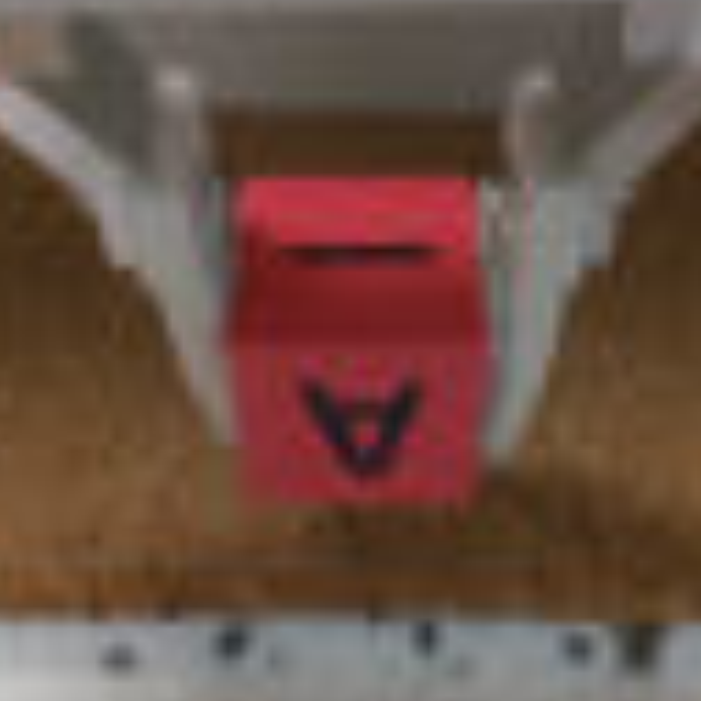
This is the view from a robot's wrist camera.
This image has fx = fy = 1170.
(1) Need the closer of point x=27, y=250 and point x=439, y=50 to the camera.
Solution: Point x=27, y=250.
(2) closer one? point x=116, y=550 / point x=83, y=228
Solution: Point x=116, y=550.
(3) Determine whether point x=294, y=105 is positioned at a distance of less than 90 cm from the camera.
Solution: Yes.
